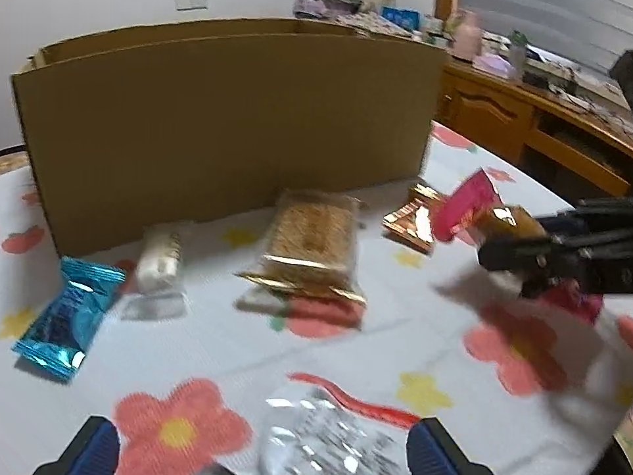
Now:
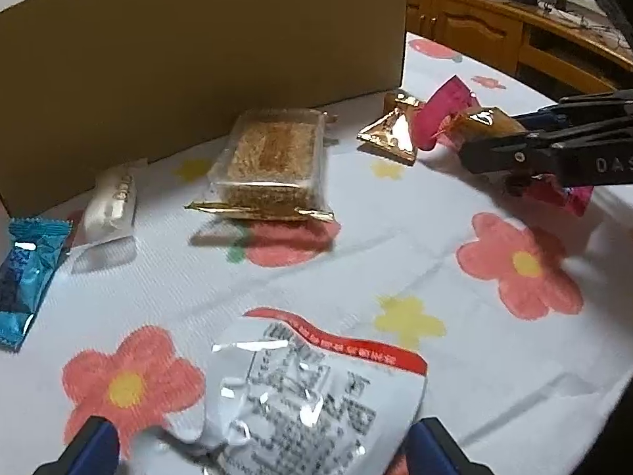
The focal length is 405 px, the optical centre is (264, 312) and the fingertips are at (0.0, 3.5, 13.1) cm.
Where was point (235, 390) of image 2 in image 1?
[283, 440]
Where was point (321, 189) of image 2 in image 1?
[354, 272]
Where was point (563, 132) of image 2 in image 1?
[588, 240]
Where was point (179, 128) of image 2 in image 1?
[221, 193]
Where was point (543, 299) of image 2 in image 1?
[534, 380]
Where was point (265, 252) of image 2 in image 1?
[302, 324]
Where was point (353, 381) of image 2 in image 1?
[381, 439]
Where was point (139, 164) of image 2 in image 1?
[186, 225]
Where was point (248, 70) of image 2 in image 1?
[294, 150]
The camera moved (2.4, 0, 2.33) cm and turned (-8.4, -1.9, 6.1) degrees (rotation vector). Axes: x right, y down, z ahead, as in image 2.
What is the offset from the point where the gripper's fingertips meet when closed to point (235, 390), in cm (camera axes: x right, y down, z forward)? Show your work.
In image 1: (283, 440)
Lens distortion: small
With the camera's turn undone = (283, 440) rotated by (8.4, 1.9, -6.1) degrees = (306, 374)
Disparity in x = 306 - 235 = 71 px
Pixels from centre = 306 - 264 = 42 px
Depth = (focal length × move right - pixels from centre × move ahead) / disparity = (405 × 2.4 - 42 × 2.33) / 71 = (972 - 97.86) / 71 = 874.14 / 71 = 12.3 cm
Right of the camera = (x - centre x) × depth / focal length = (235 - 264) × 12.3 / 405 = -0.9 cm
Down from the camera = (y - centre y) × depth / focal length = (390 - 312) × 12.3 / 405 = 2.4 cm
Offset = (right, down, depth) - fingertips = (-0.9, 2.4, 12.3) - (0.0, 3.5, 13.1) = (-0.9, -1.1, -0.8) cm
Between the fingers? maybe
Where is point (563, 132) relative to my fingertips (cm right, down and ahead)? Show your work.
In image 1: (588, 240)
Lens distortion: too large to triangulate
Depth ≈ 13.5 cm
Right of the camera ≈ 13.8 cm
Down from the camera ≈ -8.3 cm
Offset = (right, down, depth) - fingertips = (13.8, -8.3, 13.5) - (0.0, 3.5, 13.1) = (13.8, -11.8, 0.4) cm
Between the fingers? no
